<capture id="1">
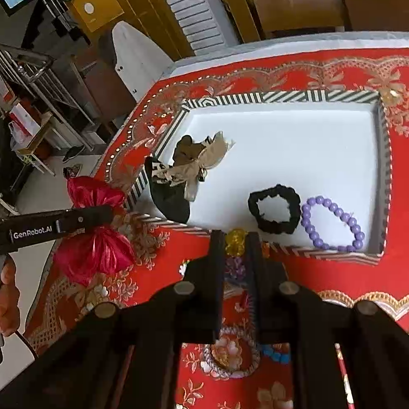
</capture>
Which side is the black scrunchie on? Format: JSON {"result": "right"}
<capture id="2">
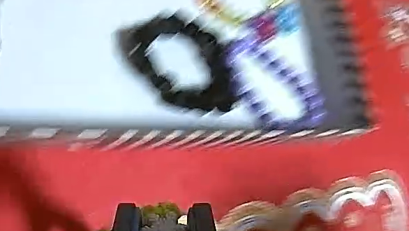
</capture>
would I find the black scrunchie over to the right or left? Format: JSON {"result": "left"}
